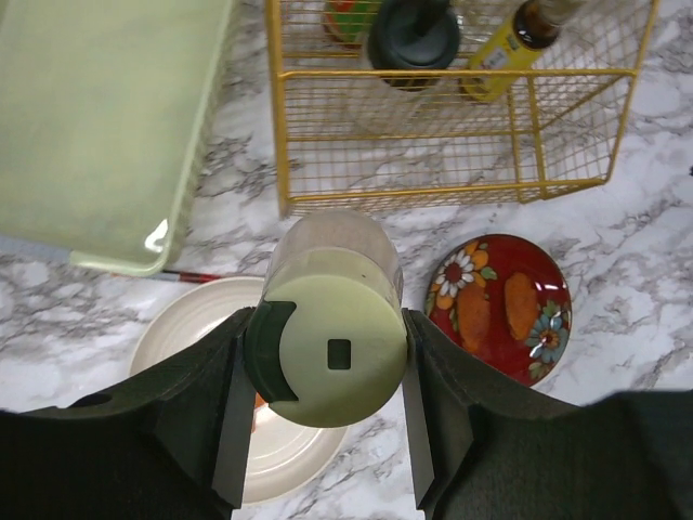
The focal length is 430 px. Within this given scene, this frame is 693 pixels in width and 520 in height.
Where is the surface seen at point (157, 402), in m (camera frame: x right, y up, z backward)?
(-0.031, -0.022, -0.068)

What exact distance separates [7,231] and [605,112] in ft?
2.012

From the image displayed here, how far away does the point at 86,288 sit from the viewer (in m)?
0.375

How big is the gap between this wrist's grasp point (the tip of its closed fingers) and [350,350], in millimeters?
32

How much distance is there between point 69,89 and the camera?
37.5 cm

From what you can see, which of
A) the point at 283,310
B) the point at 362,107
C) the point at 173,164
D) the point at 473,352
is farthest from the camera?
the point at 473,352

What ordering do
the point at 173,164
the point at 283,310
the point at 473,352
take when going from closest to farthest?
the point at 283,310
the point at 173,164
the point at 473,352

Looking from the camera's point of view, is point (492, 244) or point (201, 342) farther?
point (492, 244)

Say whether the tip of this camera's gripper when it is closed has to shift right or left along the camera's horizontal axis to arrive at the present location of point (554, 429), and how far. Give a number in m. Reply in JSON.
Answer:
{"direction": "right", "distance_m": 0.027}

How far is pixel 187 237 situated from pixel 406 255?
0.692ft

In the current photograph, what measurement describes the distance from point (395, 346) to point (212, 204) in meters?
0.322

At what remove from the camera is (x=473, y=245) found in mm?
423

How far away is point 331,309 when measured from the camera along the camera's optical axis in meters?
0.116

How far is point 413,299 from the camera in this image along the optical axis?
427 millimetres

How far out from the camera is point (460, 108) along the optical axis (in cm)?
43.9

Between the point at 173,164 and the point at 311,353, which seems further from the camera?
the point at 173,164

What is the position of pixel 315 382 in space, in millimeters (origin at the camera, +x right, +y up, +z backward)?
(-10, -33, -120)

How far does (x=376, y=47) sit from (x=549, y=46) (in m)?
0.130

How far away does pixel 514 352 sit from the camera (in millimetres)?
434

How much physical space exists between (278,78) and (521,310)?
31.5 cm

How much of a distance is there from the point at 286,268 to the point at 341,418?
0.152 feet

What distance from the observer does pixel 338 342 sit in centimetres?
11.7

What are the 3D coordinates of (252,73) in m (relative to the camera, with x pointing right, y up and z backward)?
(-0.094, 0.186, -0.408)

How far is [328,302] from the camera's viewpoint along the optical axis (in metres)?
0.115

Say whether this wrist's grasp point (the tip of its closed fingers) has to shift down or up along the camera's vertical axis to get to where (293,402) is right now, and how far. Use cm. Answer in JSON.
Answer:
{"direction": "down", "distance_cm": 2.0}

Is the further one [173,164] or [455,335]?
[455,335]

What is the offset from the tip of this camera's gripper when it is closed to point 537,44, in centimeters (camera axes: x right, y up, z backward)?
(14.2, 17.8, -15.4)
